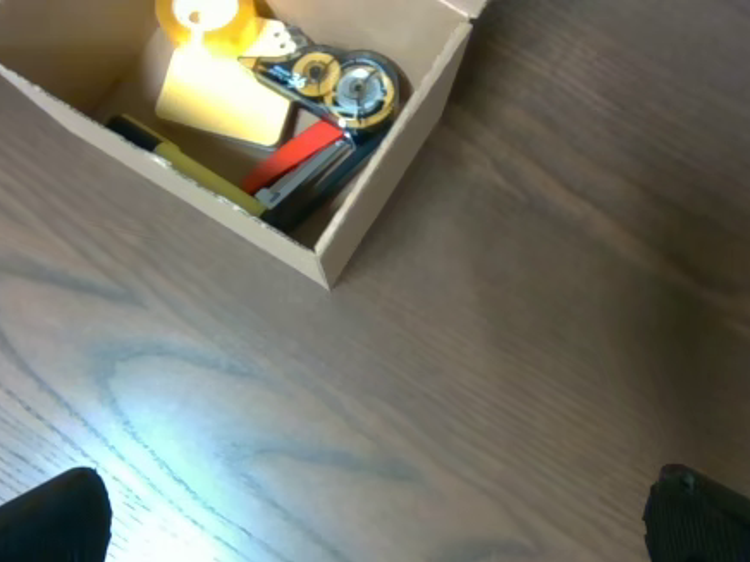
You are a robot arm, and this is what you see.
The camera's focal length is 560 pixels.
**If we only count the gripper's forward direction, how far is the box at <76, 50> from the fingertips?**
10.2 inches

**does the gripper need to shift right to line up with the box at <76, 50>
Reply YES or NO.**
NO

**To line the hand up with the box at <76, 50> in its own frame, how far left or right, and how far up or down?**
left 6.4 inches; up 2.9 inches

